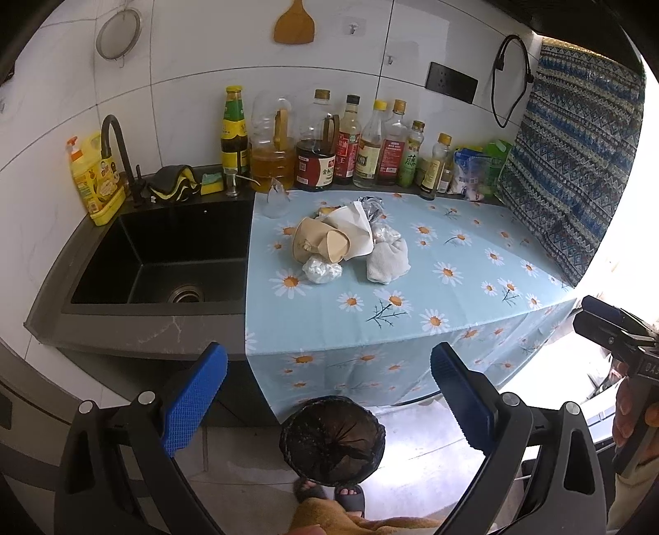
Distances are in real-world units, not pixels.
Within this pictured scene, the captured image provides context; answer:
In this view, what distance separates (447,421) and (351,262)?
43.46 inches

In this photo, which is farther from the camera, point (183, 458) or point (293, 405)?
point (183, 458)

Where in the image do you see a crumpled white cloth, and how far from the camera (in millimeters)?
[387, 261], 411 millimeters

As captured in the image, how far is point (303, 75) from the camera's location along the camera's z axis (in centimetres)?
47.6

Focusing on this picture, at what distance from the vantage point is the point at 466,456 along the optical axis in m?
0.897

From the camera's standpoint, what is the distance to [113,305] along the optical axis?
1.067ft

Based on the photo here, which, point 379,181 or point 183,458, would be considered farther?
point 183,458

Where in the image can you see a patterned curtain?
(577, 165)

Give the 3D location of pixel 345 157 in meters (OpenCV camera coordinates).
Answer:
(0.037, -0.300, 0.602)

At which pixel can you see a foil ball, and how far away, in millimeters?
(321, 270), 387 millimeters

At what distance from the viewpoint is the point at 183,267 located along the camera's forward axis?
64.4 cm

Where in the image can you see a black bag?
(332, 440)

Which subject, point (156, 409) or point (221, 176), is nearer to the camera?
point (156, 409)

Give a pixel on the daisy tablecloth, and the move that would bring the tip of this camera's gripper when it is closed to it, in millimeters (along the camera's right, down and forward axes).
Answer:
(453, 288), offset (234, -9, 315)

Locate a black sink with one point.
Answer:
(165, 255)

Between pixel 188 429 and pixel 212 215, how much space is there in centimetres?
60.0

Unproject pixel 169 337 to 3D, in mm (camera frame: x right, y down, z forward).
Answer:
(-239, 92, 315)

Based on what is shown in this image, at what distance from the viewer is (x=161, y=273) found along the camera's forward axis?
618 mm

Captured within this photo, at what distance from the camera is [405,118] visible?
1.948 feet

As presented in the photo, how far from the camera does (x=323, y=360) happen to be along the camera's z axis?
1.215 ft

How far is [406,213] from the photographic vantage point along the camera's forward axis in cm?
60.5

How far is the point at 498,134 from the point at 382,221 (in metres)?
0.591

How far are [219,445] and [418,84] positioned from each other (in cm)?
148.0
